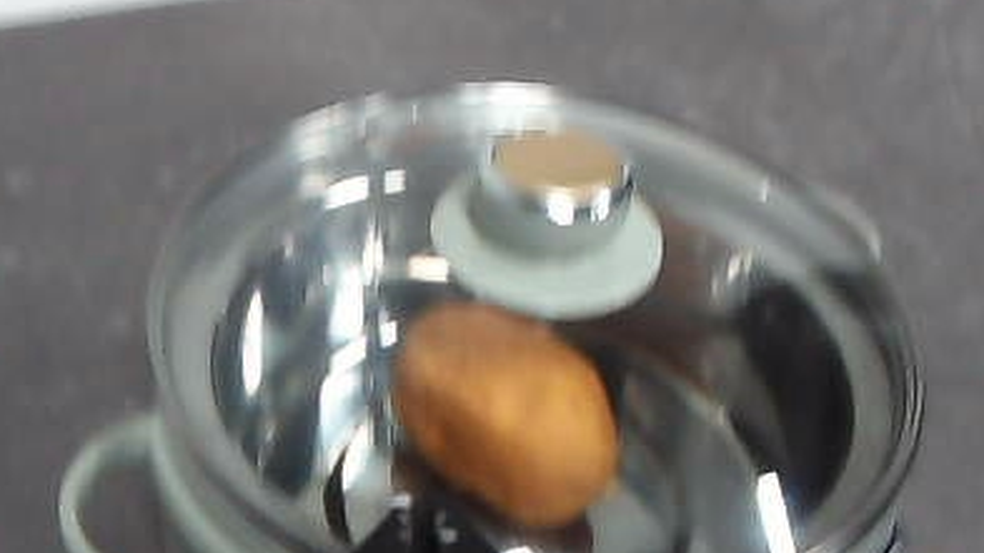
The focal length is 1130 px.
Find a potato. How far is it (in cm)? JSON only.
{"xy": [502, 406], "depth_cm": 37.1}
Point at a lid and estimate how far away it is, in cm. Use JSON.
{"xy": [724, 299], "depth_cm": 42.4}
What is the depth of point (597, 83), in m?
0.73
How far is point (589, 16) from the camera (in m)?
0.81
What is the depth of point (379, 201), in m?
0.42
